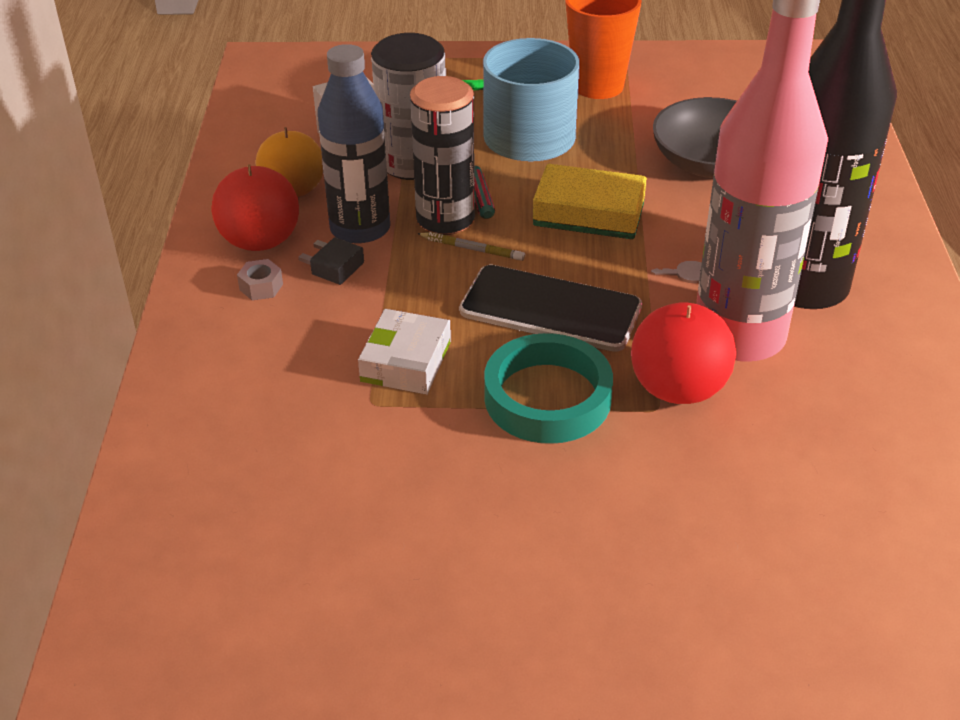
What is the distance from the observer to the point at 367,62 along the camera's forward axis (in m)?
1.372

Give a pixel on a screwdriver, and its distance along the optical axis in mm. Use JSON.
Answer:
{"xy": [483, 195], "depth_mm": 1161}

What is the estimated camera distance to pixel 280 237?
1102mm

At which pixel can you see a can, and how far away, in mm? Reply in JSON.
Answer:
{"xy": [443, 154], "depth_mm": 1079}

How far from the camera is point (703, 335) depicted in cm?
93.3

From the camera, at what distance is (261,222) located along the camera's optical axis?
3.549 ft

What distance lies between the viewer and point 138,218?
94.55 inches

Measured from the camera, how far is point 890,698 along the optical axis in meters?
0.785

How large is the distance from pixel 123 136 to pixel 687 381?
1955 millimetres

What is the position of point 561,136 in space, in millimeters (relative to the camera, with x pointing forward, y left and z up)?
(1221, -78, 214)

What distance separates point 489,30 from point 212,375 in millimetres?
2093

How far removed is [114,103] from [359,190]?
1.794 metres

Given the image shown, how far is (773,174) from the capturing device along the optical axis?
896mm

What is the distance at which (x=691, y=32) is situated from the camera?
2.925 meters

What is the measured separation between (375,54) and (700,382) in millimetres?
435

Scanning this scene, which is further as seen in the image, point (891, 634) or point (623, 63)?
point (623, 63)

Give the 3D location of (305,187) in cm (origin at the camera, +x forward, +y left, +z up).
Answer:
(116.2, 15.9, 15.7)

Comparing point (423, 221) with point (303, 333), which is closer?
point (303, 333)

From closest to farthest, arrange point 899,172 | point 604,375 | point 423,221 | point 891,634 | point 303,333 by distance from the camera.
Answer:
point 891,634, point 604,375, point 303,333, point 423,221, point 899,172
